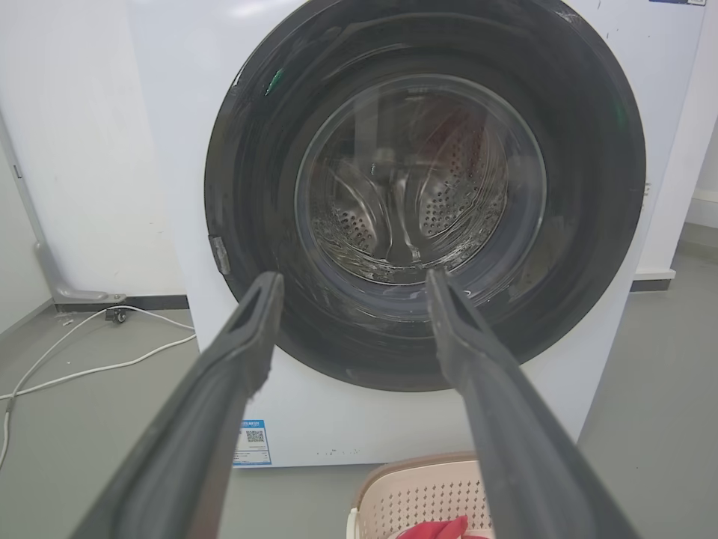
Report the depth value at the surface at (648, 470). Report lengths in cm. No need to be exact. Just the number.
64
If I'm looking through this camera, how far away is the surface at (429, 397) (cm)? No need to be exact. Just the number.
57
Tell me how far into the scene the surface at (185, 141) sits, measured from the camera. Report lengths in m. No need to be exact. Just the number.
0.40
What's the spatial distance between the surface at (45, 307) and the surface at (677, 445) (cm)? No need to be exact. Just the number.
160
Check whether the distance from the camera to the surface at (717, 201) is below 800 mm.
no
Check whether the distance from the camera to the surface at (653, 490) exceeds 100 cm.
no
